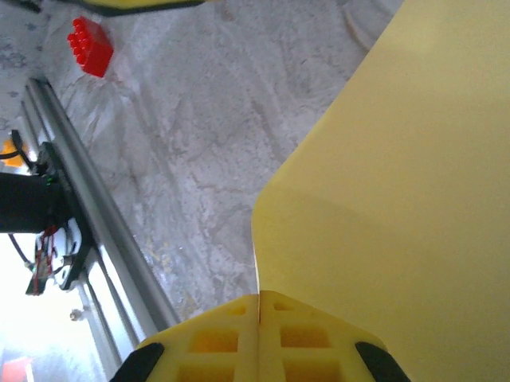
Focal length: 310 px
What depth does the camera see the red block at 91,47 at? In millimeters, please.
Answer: ~288 millimeters.
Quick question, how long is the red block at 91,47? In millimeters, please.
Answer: ~64 millimeters.
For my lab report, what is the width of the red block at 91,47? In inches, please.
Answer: ~1.4 inches.
